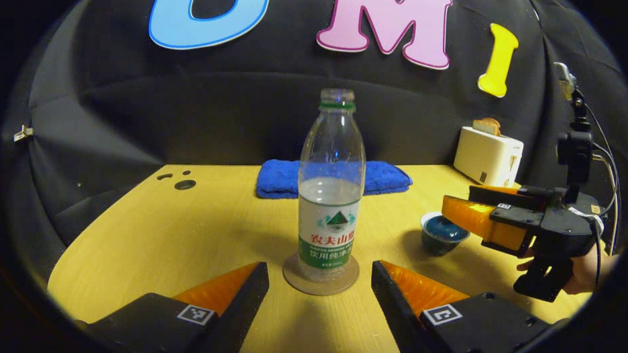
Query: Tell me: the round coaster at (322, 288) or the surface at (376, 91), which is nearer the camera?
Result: round coaster at (322, 288)
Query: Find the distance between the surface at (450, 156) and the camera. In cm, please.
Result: 61.9
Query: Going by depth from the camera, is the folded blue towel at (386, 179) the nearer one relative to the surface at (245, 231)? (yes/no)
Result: no
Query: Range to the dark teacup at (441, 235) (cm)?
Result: 24.5
